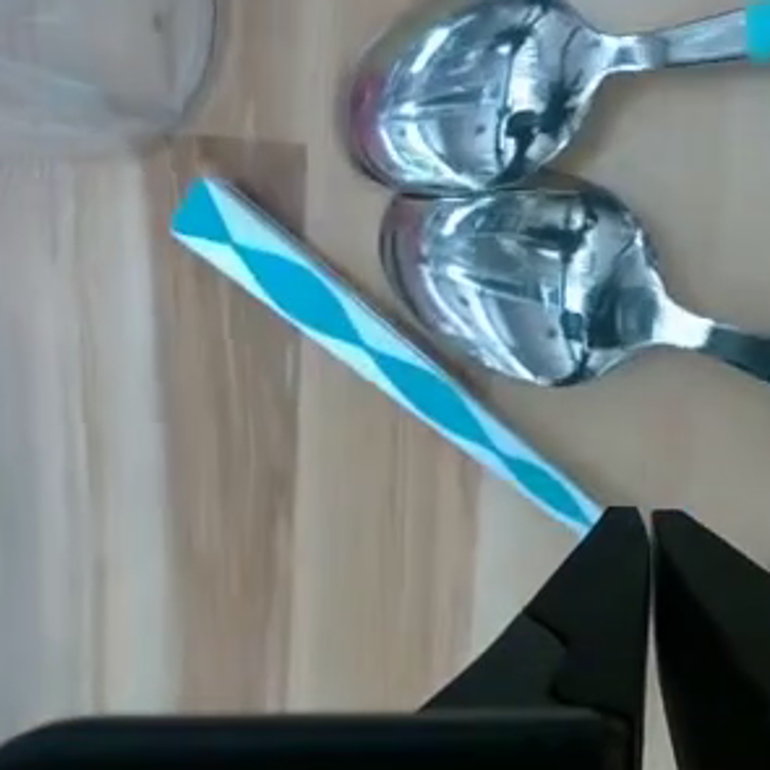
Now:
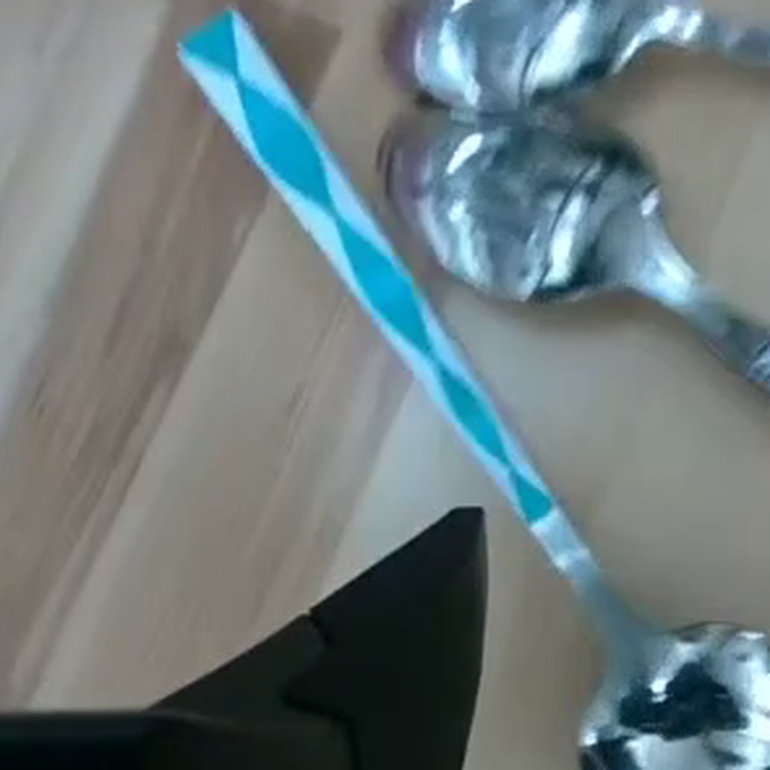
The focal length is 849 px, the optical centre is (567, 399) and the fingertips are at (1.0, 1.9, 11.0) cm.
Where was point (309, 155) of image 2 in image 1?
[323, 293]
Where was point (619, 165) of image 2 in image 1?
[599, 210]
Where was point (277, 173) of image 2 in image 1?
[302, 320]
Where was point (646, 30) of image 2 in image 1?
[595, 65]
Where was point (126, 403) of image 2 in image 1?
[259, 539]
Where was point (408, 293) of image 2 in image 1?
[453, 395]
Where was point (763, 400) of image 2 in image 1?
out of view
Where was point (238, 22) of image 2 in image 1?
[213, 186]
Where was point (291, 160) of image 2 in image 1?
[308, 304]
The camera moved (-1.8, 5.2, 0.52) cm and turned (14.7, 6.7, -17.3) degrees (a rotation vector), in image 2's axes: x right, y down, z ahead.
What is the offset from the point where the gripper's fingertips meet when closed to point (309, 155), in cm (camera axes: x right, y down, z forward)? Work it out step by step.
Match in image 1: (323, 293)
Lens distortion: small
Corrected for the turn = (323, 293) rotated by (-14.7, -6.7, 17.3) degrees = (227, 424)
Disparity in y = 424 - 155 = 269 px
Pixels from centre = 424 - 399 = 25 px
Depth = (focal length · move down - pixels from centre · move ahead) / disparity = (849 · 5.2 - 25 · 0.52) / 269 = (4414.8 - 13) / 269 = 4401.8 / 269 = 16.4 cm
Right of the camera = (x - centre x) · depth / focal length = (309 - 567) · 16.4 / 849 = -5.0 cm
Down from the camera = (y - centre y) · depth / focal length = (155 - 399) · 16.4 / 849 = -4.7 cm
Offset = (right, down, depth) - fingertips = (-5.0, -4.7, 16.4) - (1.0, 1.9, 11.0) = (-6.0, -6.6, 5.4) cm
Between the fingers? no
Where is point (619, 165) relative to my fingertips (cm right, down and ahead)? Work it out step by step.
Match in image 1: (599, 210)
Lens distortion: small
Corrected for the turn = (599, 210) rotated by (-14.7, -6.7, 17.3) degrees = (522, 431)
Disparity in y = 431 - 165 = 266 px
Pixels from centre = 431 - 399 = 32 px
Depth = (focal length · move down - pixels from centre · move ahead) / disparity = (849 · 5.2 - 32 · 0.52) / 266 = (4414.8 - 16.64) / 266 = 4398.16 / 266 = 16.5 cm
Right of the camera = (x - centre x) · depth / focal length = (619 - 567) · 16.5 / 849 = 1.0 cm
Down from the camera = (y - centre y) · depth / focal length = (165 - 399) · 16.5 / 849 = -4.5 cm
Offset = (right, down, depth) - fingertips = (1.0, -4.5, 16.5) - (1.0, 1.9, 11.0) = (0.0, -6.4, 5.5) cm
Between the fingers? no
